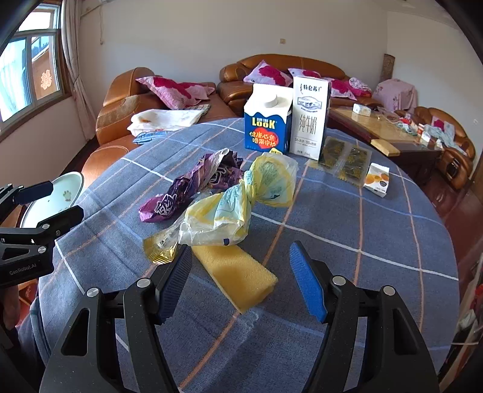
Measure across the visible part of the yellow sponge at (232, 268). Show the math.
Physical size ≈ 3.1 cm
Endpoints: (215, 283), (249, 254)
Apparent size = √((249 - 215)² + (283 - 254)²) = 45 px
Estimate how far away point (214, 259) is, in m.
0.131
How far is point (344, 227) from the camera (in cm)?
18.1
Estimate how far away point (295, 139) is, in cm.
28.3
